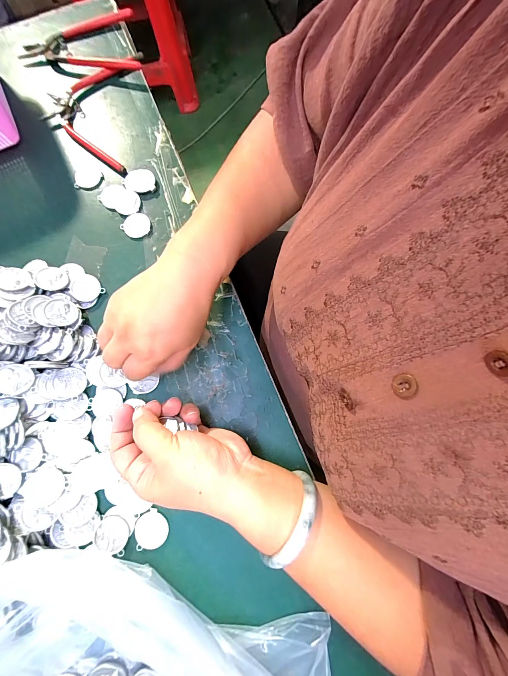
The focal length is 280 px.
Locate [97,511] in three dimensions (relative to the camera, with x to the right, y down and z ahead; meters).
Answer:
(-0.142, 0.158, 0.247)

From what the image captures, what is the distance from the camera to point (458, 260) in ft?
0.46

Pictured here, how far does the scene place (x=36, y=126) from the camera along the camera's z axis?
34.8cm

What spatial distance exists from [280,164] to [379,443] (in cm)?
24.0

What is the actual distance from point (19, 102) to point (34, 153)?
2.95 inches

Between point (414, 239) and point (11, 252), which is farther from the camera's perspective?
point (11, 252)

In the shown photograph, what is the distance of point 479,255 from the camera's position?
13.4 centimetres

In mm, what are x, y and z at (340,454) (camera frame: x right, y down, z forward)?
(57, 78, 185)

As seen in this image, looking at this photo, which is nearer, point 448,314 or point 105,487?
point 448,314

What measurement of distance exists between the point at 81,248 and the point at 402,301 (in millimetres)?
324

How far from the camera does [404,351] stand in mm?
159

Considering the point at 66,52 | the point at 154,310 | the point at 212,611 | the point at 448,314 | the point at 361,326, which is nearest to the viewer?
the point at 448,314

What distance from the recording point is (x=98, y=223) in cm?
31.8

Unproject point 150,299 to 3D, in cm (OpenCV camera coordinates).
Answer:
(-7.9, -2.9, 21.4)

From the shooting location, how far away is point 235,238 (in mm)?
236

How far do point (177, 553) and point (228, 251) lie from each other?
269 millimetres

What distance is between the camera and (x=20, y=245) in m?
0.32

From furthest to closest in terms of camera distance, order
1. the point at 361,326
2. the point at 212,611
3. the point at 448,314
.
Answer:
the point at 212,611
the point at 361,326
the point at 448,314

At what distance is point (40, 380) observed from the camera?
0.26 meters

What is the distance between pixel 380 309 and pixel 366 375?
40mm

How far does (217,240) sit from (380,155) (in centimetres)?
12.4

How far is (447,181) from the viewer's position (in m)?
0.14

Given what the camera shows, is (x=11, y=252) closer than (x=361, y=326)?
No
